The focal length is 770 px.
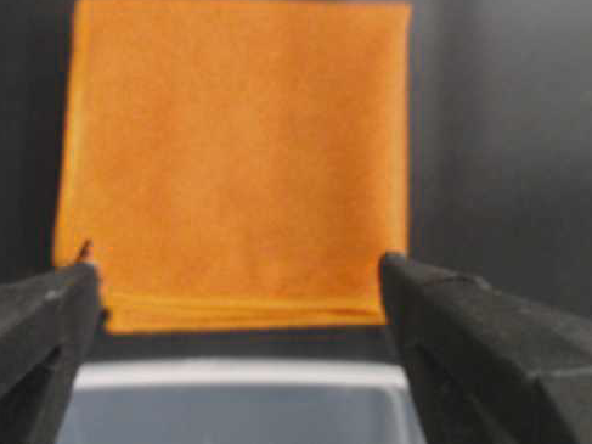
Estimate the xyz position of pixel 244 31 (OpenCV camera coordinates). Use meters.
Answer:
(-0.024, -0.088, 0.357)

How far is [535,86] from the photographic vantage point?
0.368 metres

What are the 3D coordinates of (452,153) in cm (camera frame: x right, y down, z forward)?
(7.3, -3.2, 36.4)

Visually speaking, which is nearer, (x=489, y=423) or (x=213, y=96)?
(x=489, y=423)

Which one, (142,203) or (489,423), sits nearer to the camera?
(489,423)

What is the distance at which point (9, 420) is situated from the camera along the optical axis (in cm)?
12.9

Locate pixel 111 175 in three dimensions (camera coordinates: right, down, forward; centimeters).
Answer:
(-8.4, -2.1, 34.7)

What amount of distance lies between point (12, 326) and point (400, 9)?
0.289m

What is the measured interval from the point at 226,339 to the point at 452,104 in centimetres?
15.2

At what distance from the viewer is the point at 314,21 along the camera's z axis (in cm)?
36.0

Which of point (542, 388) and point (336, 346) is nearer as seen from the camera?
point (542, 388)

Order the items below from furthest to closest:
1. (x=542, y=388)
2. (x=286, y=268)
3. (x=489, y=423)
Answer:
(x=286, y=268) → (x=489, y=423) → (x=542, y=388)

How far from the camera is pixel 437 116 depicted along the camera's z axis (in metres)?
0.365

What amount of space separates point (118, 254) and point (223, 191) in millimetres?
54

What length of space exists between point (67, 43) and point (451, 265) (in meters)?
0.208

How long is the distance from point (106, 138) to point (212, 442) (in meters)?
0.146

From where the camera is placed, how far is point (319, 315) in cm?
34.1

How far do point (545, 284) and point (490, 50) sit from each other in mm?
111

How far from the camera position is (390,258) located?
0.160 m

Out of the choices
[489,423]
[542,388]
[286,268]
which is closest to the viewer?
[542,388]

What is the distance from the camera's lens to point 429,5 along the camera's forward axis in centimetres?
37.0

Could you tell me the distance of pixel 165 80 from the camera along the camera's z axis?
0.353 metres

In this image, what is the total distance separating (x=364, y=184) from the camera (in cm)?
35.1
